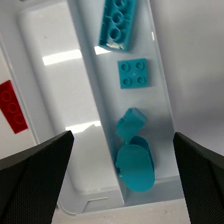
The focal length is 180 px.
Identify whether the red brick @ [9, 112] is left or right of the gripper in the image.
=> Left
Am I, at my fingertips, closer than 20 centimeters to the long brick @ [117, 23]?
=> Yes
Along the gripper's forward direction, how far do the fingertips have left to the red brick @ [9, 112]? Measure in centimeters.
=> ~6.6 centimeters
